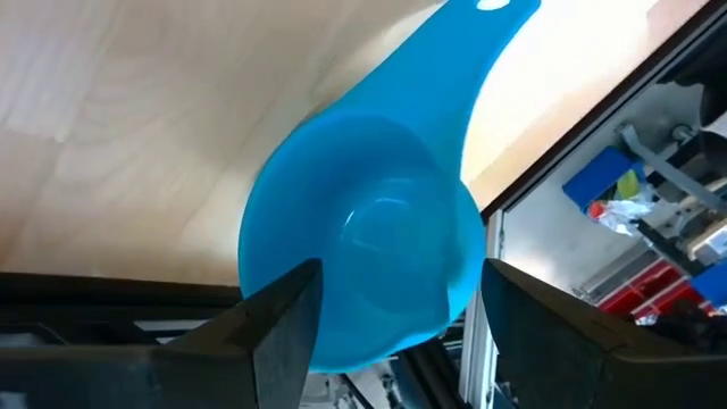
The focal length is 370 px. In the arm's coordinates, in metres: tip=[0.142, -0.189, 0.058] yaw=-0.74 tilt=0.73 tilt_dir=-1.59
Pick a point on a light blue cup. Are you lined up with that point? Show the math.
Light blue cup: at (359, 202)
Going straight down, the gripper lands at: (335, 183)
Gap right in the picture ~ 0.006 m
Gap up in the picture ~ -0.007 m
Picture right, in the arm's axes = (cos(yaw), sin(yaw)) = (cos(-0.74), sin(-0.74)) = (0.738, -0.674)
Picture up, in the arm's axes = (-sin(yaw), cos(yaw)) = (0.674, 0.738)
Move = gap right * picture right + gap up * picture up = 0.006 * (0.738, -0.674) + (-0.007) * (0.674, 0.738) = (0.000, -0.009) m
Target = tip + move = (0.142, -0.189) + (0.000, -0.009) = (0.142, -0.198) m
Distance to move = sqrt(0.000**2 + (-0.009)**2) = 0.009 m
Lined up (within 0.02 m)? 0.009 < 0.02, so yes
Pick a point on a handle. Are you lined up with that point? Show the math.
Handle: at (420, 90)
Going straight down, the gripper lands at: (335, 183)
Gap right in the picture ~ 0.036 m
Gap up in the picture ~ 0.026 m
Picture right, in the arm's axes = (cos(yaw), sin(yaw)) = (cos(-0.74), sin(-0.74)) = (0.738, -0.674)
Picture up, in the arm's axes = (-sin(yaw), cos(yaw)) = (0.674, 0.738)
Move = gap right * picture right + gap up * picture up = 0.036 * (0.738, -0.674) + 0.026 * (0.674, 0.738) = (0.044, -0.005) m
Target = tip + move = (0.142, -0.189) + (0.044, -0.005) = (0.186, -0.194) m
Distance to move = sqrt(0.044**2 + (-0.005)**2) = 0.044 m
Lined up (within 0.02 m)? 0.044 >= 0.02, so no
